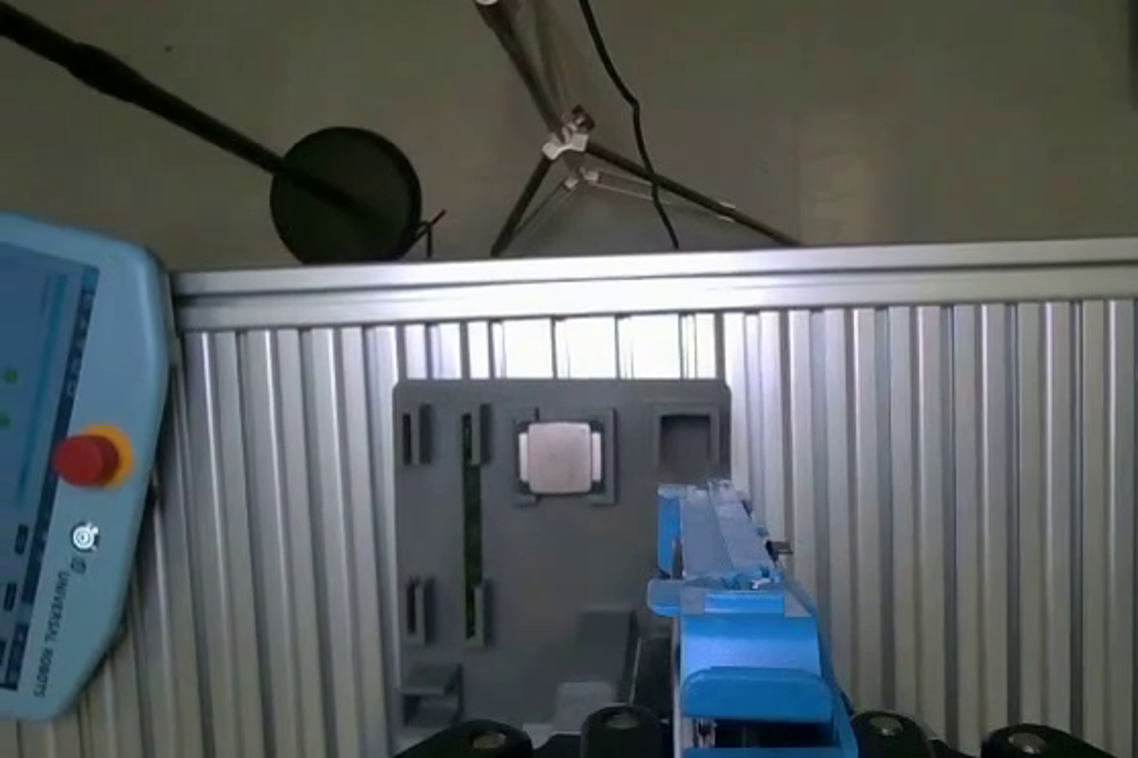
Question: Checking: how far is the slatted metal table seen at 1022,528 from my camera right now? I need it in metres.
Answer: 0.503 metres

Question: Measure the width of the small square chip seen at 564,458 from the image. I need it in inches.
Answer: 1.9 inches

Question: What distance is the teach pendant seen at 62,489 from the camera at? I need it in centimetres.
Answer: 46.2 centimetres

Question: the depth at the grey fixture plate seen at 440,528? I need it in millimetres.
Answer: 493 millimetres

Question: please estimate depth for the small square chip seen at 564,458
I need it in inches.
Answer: 18.9 inches

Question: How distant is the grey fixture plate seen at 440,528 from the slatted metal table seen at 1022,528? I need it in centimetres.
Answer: 36.0 centimetres

